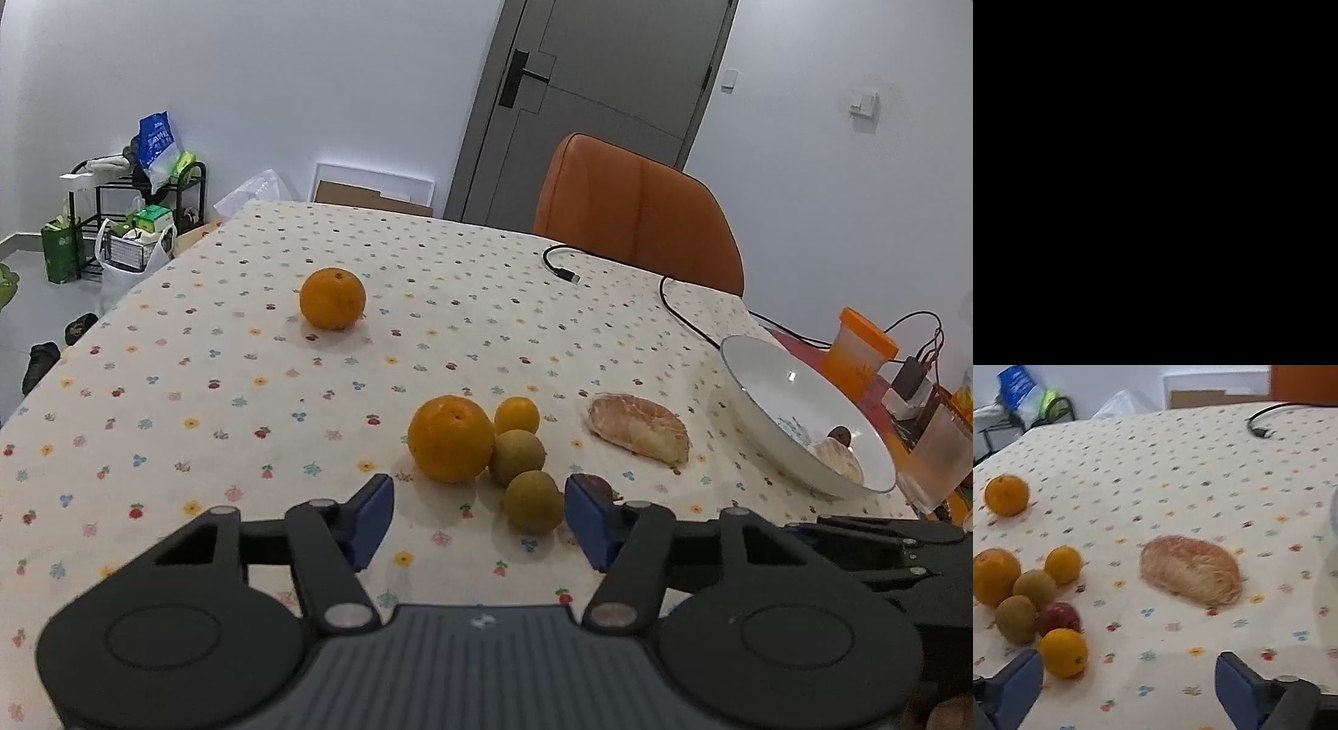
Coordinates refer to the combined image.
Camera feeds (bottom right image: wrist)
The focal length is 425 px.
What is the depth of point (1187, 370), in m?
1.645
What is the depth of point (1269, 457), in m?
0.378
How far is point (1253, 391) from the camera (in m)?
1.568
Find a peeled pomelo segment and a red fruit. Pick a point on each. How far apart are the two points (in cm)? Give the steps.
Peeled pomelo segment: pixel (1191, 571), depth ≈ 24.5 cm
Red fruit: pixel (1059, 617), depth ≈ 22.3 cm
Difference across the image ≈ 7.7 cm
Depth difference = 24.5 - 22.3 = 2.2 cm
Total distance = √(difference across the image² + depth difference²) = √(7.7² + 2.2²) = 8.0 cm
